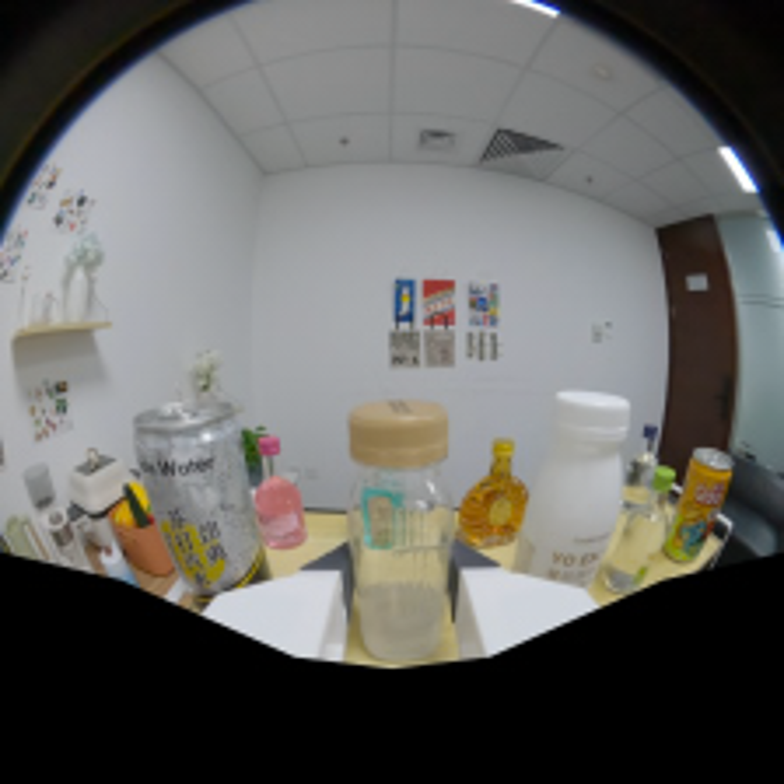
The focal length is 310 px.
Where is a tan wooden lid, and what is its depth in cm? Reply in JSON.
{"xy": [386, 435], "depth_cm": 8.8}
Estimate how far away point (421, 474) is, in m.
0.095
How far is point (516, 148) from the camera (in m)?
1.359
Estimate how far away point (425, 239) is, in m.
1.795
